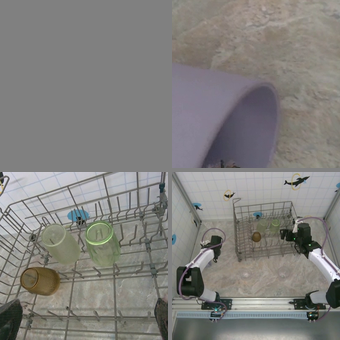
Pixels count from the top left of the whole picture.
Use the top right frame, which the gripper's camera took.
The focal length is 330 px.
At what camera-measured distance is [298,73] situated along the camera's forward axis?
0.663 ft

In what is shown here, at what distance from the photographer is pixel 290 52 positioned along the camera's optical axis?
206mm

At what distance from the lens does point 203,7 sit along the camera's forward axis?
0.225m

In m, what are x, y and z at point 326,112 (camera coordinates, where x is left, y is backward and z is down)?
(-0.040, -0.194, 0.016)

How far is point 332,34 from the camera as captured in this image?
7.97 inches

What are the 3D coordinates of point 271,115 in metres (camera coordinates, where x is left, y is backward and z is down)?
(-0.008, -0.176, 0.016)

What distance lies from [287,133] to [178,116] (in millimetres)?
96

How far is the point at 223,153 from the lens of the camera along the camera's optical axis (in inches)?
7.15

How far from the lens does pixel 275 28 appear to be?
0.693ft

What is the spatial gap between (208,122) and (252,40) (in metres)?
0.113

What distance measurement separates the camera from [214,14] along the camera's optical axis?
0.730ft

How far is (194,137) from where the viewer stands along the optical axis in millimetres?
107

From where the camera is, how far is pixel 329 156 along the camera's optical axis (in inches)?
7.44

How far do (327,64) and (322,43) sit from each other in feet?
0.044

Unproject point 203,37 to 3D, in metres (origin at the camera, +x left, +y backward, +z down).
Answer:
(0.035, -0.221, -0.031)
